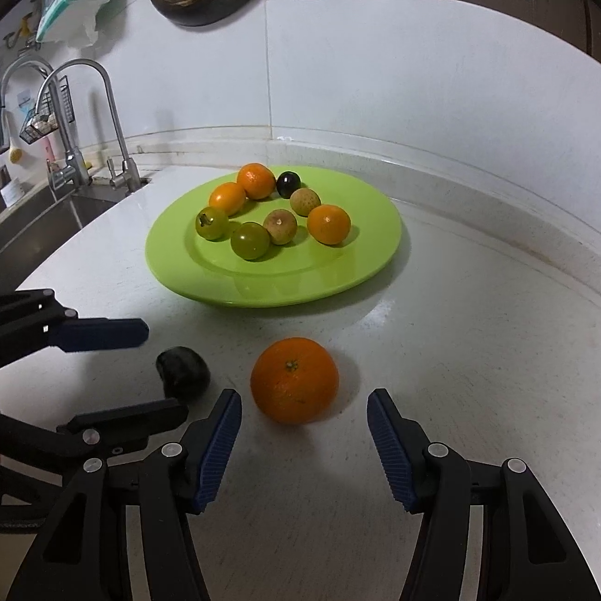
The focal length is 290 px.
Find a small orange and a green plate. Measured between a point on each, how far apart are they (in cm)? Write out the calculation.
Small orange: at (296, 374), depth ≈ 11.7 cm
Green plate: at (196, 268), depth ≈ 19.3 cm
Difference in the image plane ≈ 9.5 cm
Depth difference = 19.3 - 11.7 = 7.6 cm
Straight-line distance = √(difference in the image plane² + depth difference²) = √(9.5² + 7.6²) = 12.2 cm
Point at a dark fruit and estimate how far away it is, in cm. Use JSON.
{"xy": [183, 370], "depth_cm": 12.8}
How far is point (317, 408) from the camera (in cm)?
11.8
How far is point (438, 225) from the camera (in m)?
0.255
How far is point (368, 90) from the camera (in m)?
0.218
